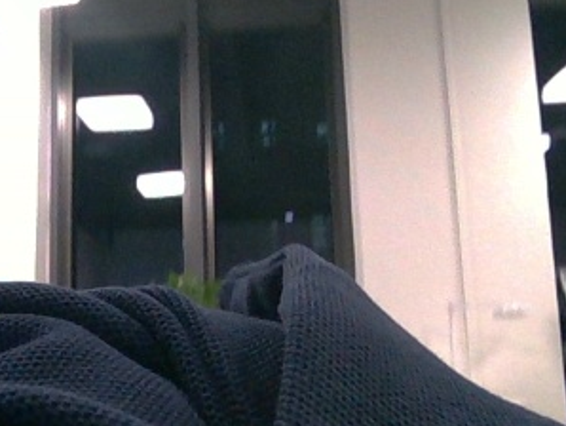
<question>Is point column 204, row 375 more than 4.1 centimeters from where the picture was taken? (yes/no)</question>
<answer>yes</answer>
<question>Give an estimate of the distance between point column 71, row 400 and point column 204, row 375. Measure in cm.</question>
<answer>approx. 1.6 centimeters</answer>
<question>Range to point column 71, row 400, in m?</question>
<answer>approx. 0.067 meters</answer>
